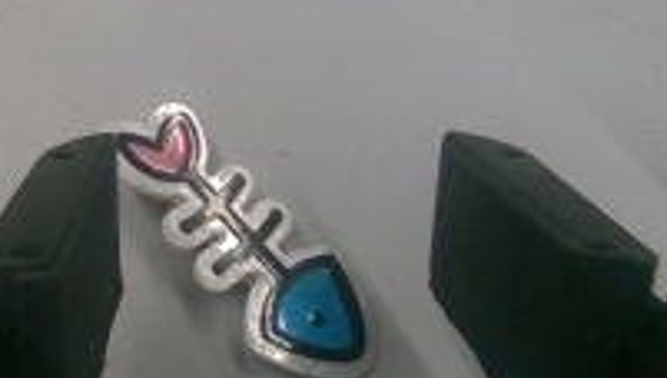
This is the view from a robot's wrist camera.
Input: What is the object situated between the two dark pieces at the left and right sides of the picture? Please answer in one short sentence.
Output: It is a charm shaped like a fish skeleton.
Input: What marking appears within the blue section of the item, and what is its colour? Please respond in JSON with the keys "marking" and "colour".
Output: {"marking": "dot", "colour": "black"}
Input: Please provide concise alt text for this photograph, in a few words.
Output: Fishbone charm between dark gripper jaws
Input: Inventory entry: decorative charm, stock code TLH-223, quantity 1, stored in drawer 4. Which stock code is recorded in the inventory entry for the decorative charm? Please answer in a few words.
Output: TLH-223
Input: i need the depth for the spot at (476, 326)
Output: 9.1 centimetres.
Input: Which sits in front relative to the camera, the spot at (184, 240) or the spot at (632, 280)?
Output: The spot at (632, 280).
